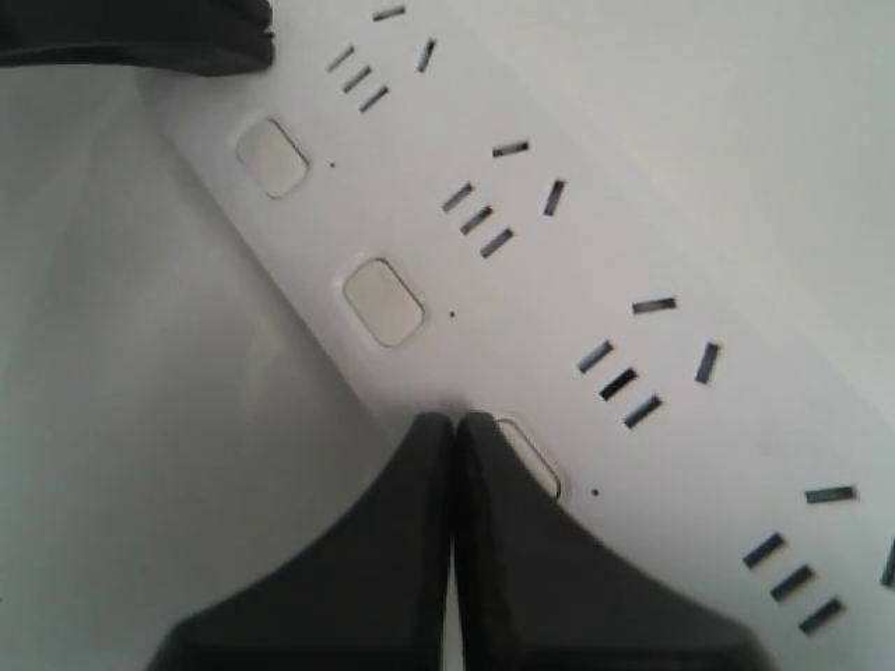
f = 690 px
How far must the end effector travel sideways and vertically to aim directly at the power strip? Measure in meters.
0.042 right, 0.011 up
